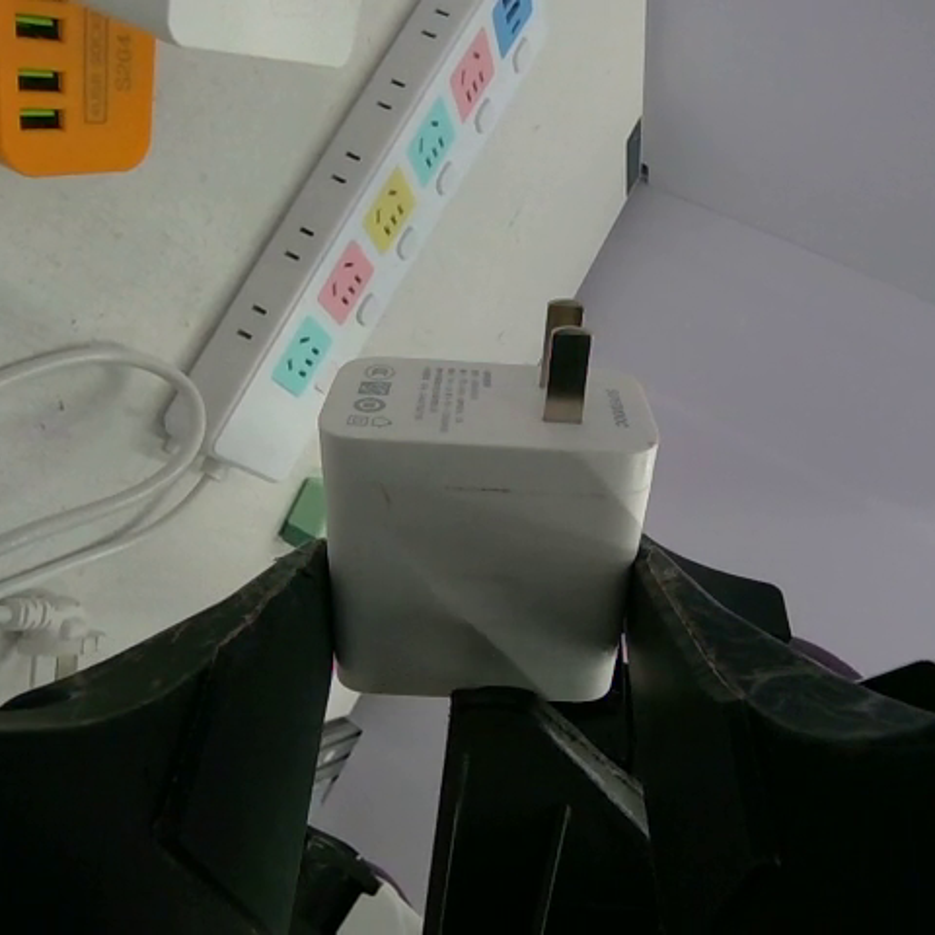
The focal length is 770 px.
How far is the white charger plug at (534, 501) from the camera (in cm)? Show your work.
Actual size ~ 5.1 cm
Endpoints: (330, 501), (647, 501)
Size in the image = 647 - 330 = 317 px
Distance = focal length * actual size / size in the image = 770 * 5.1 / 317 = 12.4 cm
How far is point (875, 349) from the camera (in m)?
0.871
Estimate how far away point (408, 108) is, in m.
0.354
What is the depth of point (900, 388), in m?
0.858
